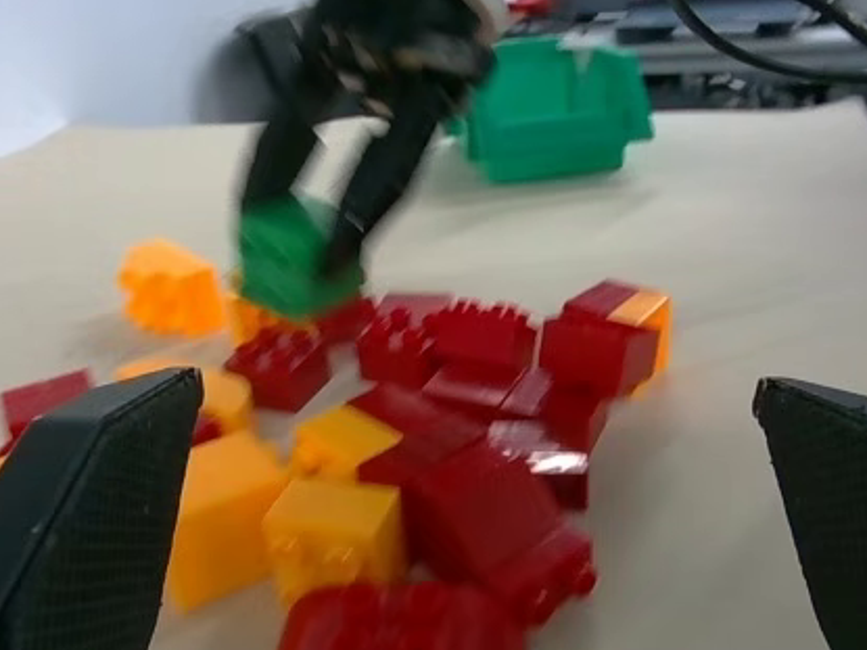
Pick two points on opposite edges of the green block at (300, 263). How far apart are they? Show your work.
True span ≈ 4.7 cm
Edges: (297, 199), (303, 318)
Span in the image = sqrt((303 - 297)^2 + (318 - 199)^2) = 119 px
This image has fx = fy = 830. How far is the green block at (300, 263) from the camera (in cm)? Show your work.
Depth = focal length * true span / span in the image = 830 * 4.7 / 119 = 32.8 cm
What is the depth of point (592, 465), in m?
0.27
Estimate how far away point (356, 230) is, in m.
0.31
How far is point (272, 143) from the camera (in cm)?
31.7
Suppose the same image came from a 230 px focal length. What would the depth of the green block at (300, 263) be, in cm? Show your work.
Depth = focal length * true span / span in the image = 230 * 4.7 / 119 = 9.1 cm
